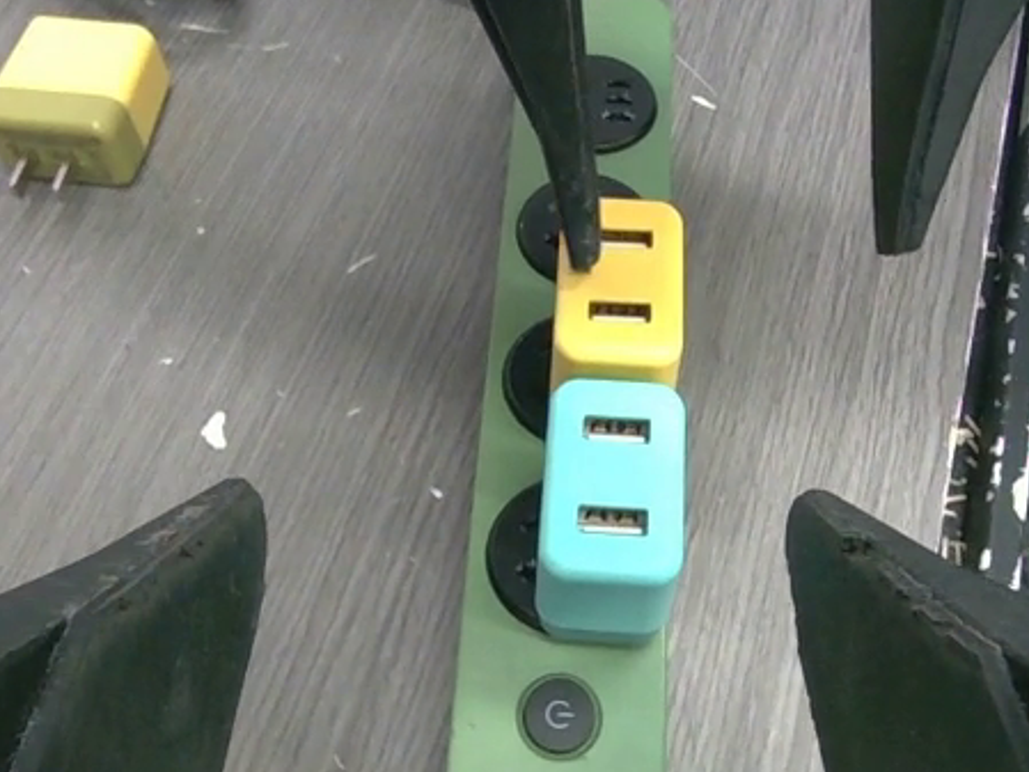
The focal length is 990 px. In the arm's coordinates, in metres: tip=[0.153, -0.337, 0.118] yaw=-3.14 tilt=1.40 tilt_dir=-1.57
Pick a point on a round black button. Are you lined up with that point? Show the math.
Round black button: at (558, 704)
Going straight down, the gripper lands at: (527, 602)
Gap right in the image: about 0.006 m
Gap up in the image: about -0.012 m
Image right, in the arm's axes = (cos(yaw), sin(yaw)) = (cos(-3.14), sin(-3.14)) = (-1.000, -0.002)
Image up, in the arm's axes = (-sin(yaw), cos(yaw)) = (0.002, -1.000)
Move = gap right * image right + gap up * image up = 0.006 * (-1.000, -0.002) + (-0.012) * (0.002, -1.000) = (-0.006, 0.012) m
New position = tip + move = (0.153, -0.337) + (-0.006, 0.012) = (0.147, -0.325) m
Distance to move = sqrt((-0.006)^2 + 0.012^2) = 0.013 m
Lined up (within 0.02 m)? 0.013 < 0.02, so yes
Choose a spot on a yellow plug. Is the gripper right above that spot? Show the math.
Yellow plug: at (79, 95)
Going straight down, the gripper lands at: (527, 602)
Gap right in the image: about -0.132 m
Gap up in the image: about 0.158 m
Image right, in the arm's axes = (cos(yaw), sin(yaw)) = (cos(-3.14), sin(-3.14)) = (-1.000, -0.002)
Image up, in the arm's axes = (-sin(yaw), cos(yaw)) = (0.002, -1.000)
Move = gap right * image right + gap up * image up = -0.132 * (-1.000, -0.002) + 0.158 * (0.002, -1.000) = (0.132, -0.158) m
New position = tip + move = (0.153, -0.337) + (0.132, -0.158) = (0.285, -0.495) m
Distance to move = sqrt(0.132^2 + (-0.158)^2) = 0.206 m
Lined up (within 0.02 m)? 0.206 >= 0.02, so no
